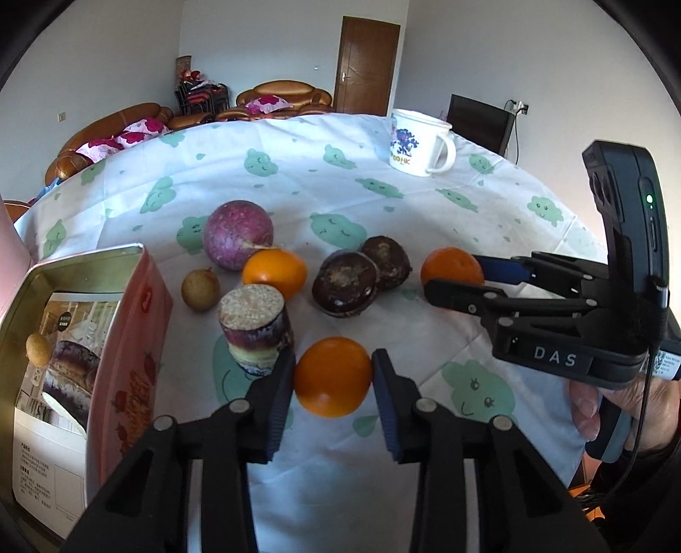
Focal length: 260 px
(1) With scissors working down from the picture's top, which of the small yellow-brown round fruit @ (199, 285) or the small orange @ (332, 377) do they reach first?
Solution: the small yellow-brown round fruit
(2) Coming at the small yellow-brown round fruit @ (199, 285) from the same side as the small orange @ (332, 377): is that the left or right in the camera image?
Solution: right
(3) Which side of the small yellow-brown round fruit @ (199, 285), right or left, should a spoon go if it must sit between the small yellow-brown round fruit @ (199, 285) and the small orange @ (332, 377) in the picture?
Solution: right
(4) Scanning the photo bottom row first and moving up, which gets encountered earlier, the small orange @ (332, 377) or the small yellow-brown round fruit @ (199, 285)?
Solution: the small orange
